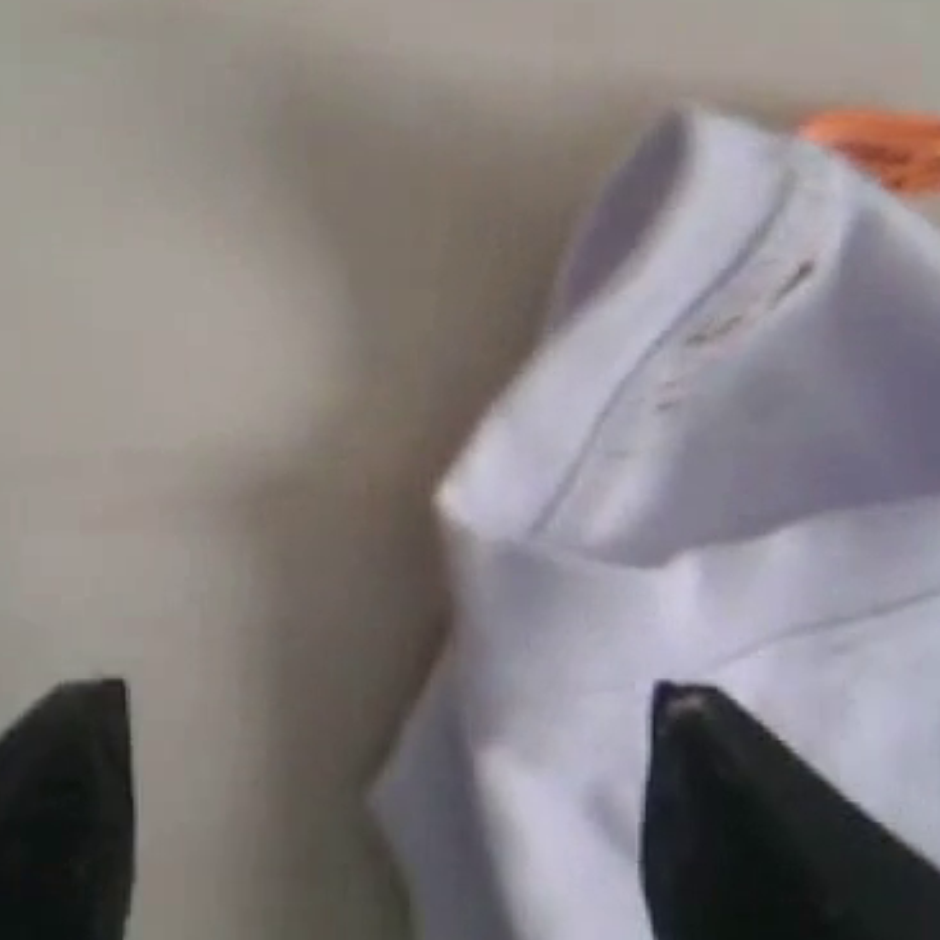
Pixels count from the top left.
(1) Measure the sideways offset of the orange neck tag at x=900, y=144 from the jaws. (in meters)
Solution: right 0.080
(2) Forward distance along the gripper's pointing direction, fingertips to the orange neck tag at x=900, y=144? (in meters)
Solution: 0.104
